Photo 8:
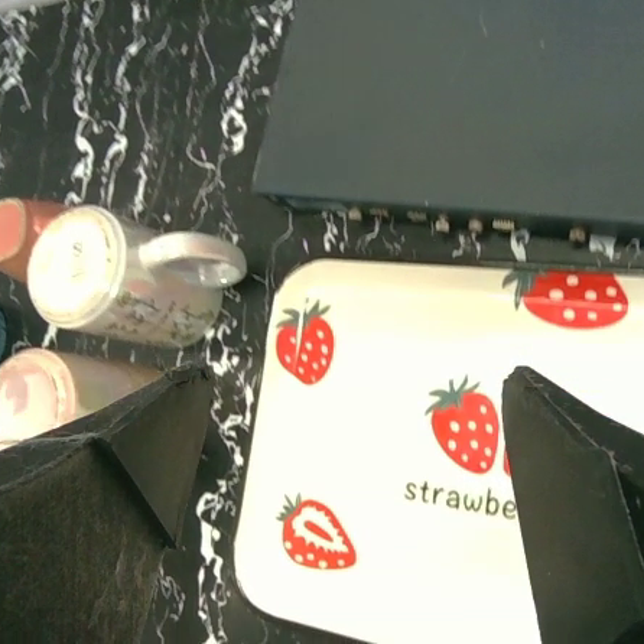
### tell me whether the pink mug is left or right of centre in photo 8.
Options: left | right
left

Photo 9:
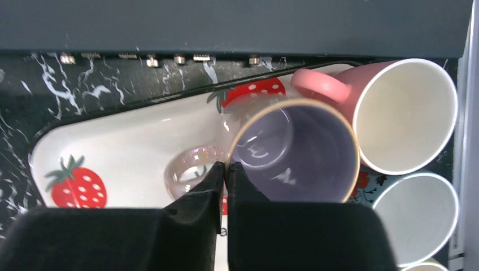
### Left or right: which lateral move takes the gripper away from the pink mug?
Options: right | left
left

